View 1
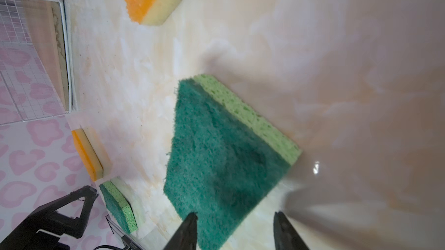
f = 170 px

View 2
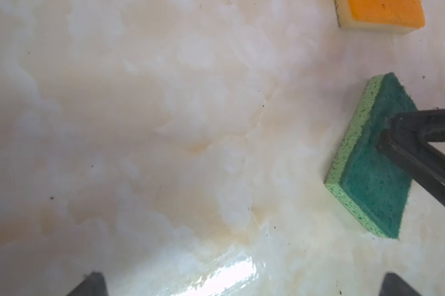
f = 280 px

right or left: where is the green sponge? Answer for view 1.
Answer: left
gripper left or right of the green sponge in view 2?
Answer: left
